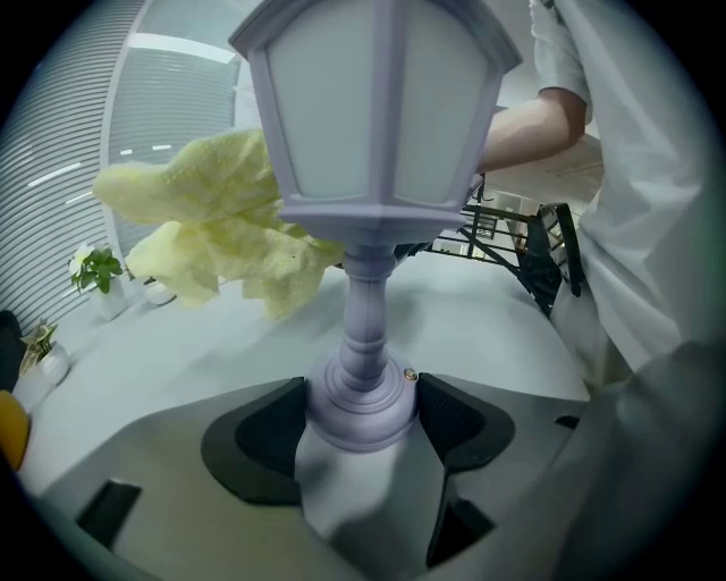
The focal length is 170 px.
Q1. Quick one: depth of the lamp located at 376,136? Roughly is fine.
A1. 3 centimeters

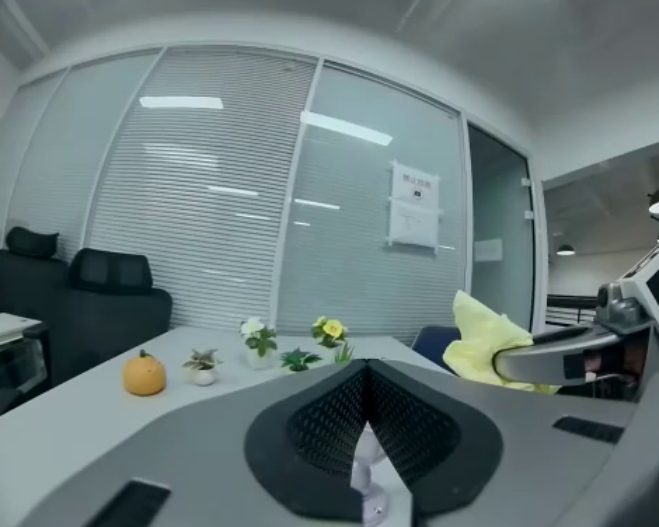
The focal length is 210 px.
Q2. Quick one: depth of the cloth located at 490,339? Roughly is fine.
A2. 15 centimeters

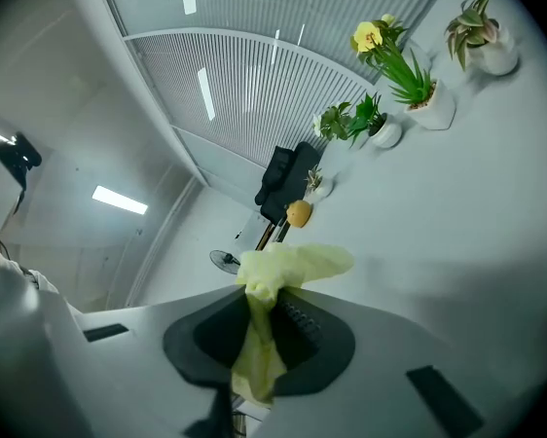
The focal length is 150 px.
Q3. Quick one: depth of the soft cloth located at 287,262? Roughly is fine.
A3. 11 centimeters

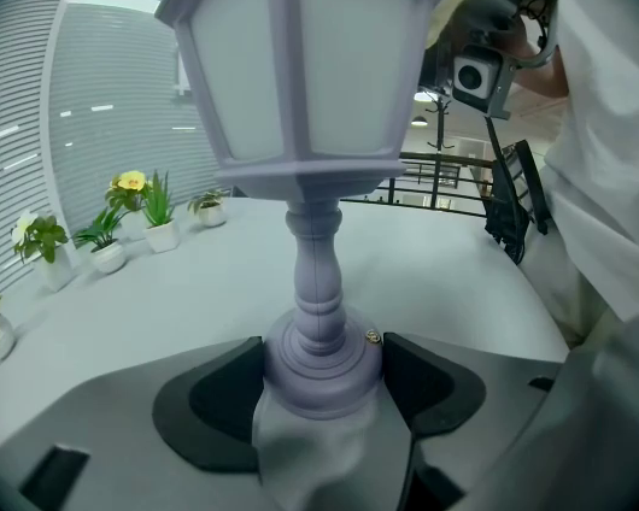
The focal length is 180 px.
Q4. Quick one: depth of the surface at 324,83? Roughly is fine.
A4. 3 centimeters

